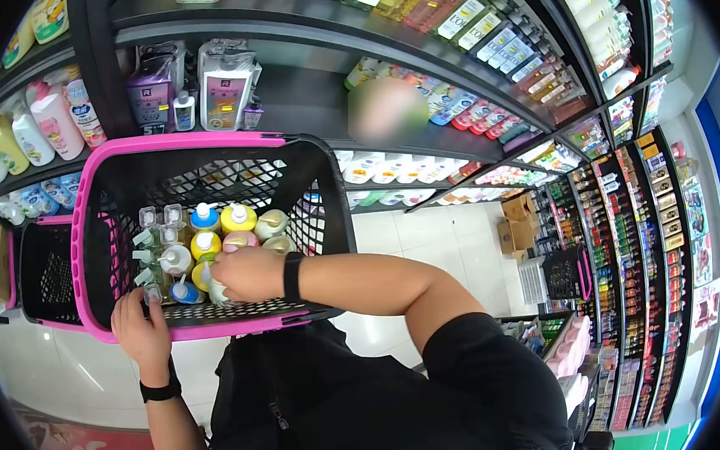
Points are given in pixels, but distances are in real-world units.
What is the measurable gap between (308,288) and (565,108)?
1.313 meters

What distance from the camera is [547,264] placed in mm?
2120

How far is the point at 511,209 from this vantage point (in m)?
2.270

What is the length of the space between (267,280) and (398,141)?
75.5cm

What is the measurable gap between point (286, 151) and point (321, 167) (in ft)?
0.289

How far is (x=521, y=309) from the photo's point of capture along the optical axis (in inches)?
90.86

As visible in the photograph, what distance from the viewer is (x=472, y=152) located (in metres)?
1.108

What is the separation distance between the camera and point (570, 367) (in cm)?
89.5

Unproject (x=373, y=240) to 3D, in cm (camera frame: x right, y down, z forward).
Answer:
(8.4, 9.7, 164.2)

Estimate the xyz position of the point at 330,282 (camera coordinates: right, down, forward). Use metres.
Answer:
(-0.037, 0.072, 0.316)

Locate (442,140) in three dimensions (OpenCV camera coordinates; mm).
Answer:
(343, -349, 1000)

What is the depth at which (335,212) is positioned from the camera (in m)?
0.534

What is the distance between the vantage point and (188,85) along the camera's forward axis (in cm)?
41.2

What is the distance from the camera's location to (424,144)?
3.172 ft

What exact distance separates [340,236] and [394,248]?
1192 millimetres

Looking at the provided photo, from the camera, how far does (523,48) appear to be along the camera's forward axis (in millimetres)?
493
